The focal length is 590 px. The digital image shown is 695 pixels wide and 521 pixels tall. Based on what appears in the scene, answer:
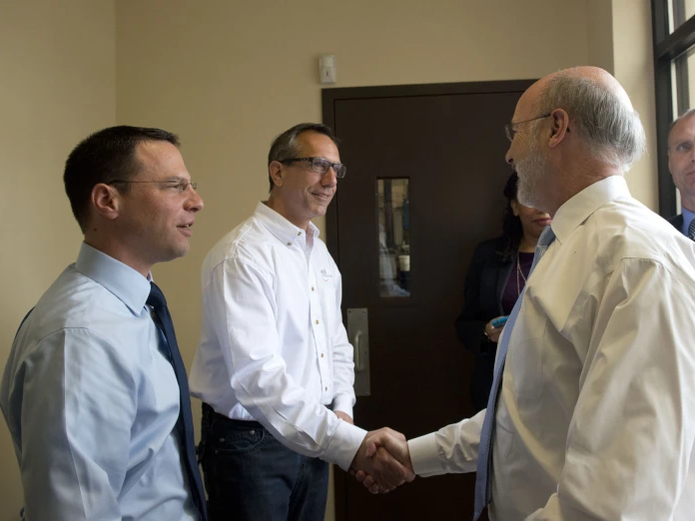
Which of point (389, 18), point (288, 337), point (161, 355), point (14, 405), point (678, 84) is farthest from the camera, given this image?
point (389, 18)

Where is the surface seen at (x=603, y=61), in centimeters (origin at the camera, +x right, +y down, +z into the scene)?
(122, -95, 276)

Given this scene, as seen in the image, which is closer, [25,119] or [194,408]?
[25,119]

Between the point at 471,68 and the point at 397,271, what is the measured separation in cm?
112

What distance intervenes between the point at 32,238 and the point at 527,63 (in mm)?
2432

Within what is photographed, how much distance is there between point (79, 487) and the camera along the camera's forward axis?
109cm

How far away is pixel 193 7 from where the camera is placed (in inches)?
124

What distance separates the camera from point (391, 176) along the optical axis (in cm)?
304

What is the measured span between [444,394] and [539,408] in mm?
1875

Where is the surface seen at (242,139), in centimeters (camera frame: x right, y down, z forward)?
(-56, -64, 312)

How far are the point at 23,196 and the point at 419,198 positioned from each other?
178cm

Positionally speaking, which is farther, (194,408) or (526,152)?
(194,408)

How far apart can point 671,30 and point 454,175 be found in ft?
3.75

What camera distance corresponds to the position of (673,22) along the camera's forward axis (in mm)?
2553

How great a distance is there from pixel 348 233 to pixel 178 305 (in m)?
0.99

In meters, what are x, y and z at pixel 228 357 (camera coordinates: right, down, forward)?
(-0.37, 0.30, 1.81)

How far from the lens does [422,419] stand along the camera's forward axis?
2993 mm

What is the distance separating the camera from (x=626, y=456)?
0.90 meters

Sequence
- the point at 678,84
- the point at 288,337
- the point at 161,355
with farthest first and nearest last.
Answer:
1. the point at 678,84
2. the point at 288,337
3. the point at 161,355

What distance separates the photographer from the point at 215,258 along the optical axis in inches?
77.5

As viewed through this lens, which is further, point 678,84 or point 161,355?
point 678,84

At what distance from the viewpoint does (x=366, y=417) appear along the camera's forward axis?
302 cm

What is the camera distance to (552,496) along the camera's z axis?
987 millimetres
